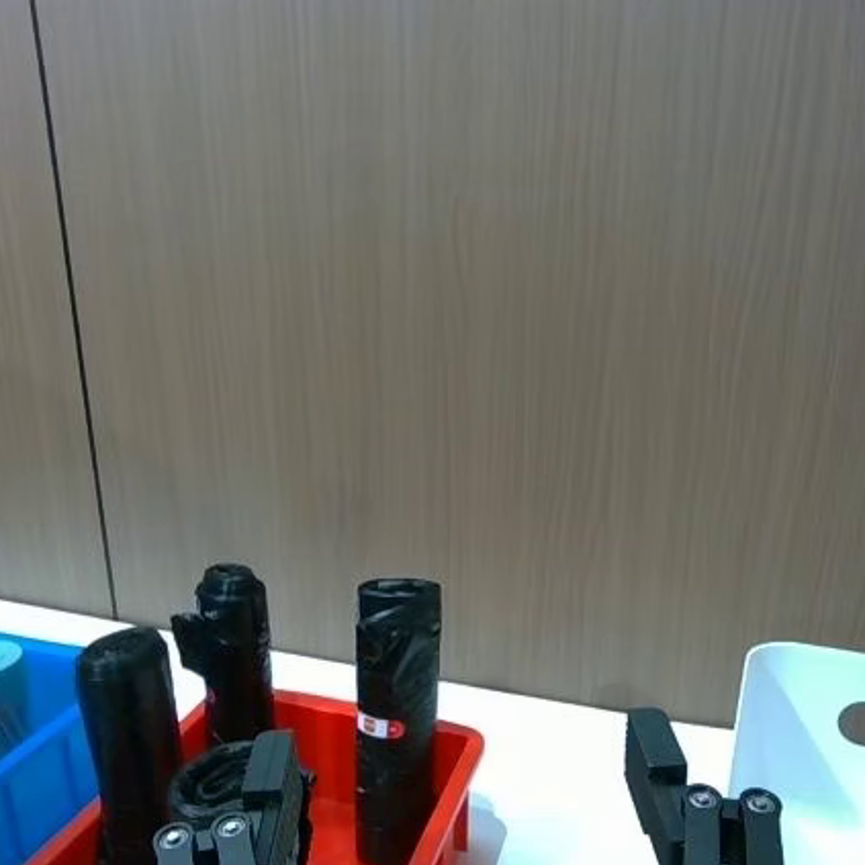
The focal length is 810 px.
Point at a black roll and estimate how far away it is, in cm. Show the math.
Pixel: (399, 612)
Endpoints: (358, 724), (434, 724)
Span in the image = 434 - 358 = 76 px
Actual span: about 4.1 cm
Distance = focal length * actual span / span in the image = 810 * 4.1 / 76 = 43.7 cm
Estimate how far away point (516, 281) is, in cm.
54.3
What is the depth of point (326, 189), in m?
0.565
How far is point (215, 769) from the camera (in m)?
0.288
